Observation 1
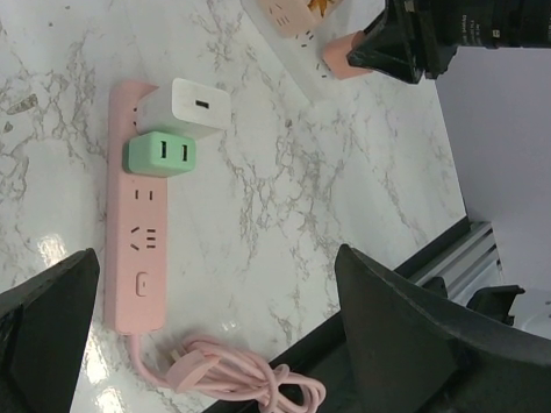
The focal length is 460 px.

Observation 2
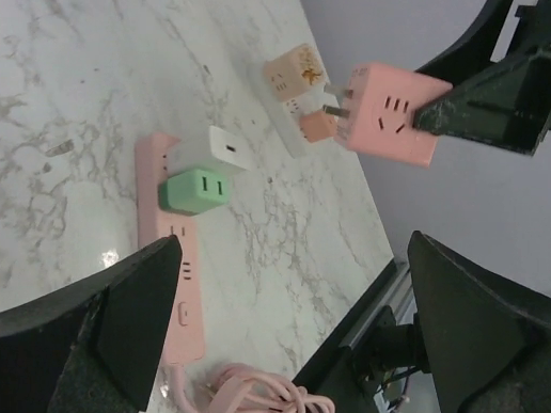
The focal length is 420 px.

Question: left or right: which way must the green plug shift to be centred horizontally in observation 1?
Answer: right

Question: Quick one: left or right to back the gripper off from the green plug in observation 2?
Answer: right

